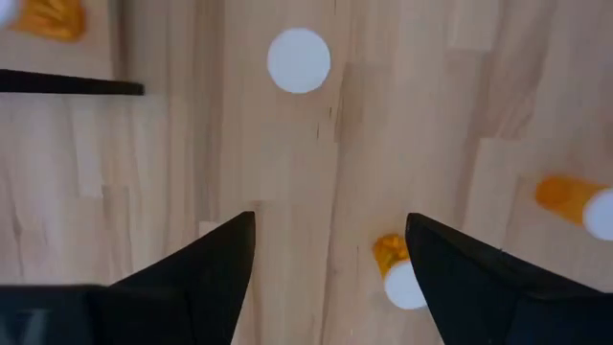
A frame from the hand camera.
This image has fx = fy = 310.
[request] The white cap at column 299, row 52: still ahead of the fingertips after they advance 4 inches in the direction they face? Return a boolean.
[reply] True
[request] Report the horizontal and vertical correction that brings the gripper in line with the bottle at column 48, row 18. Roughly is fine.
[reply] 8 inches to the left and 3 inches up.
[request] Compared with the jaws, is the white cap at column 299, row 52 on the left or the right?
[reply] Left.
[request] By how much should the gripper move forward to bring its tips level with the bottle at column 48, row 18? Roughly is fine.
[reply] 6 inches.
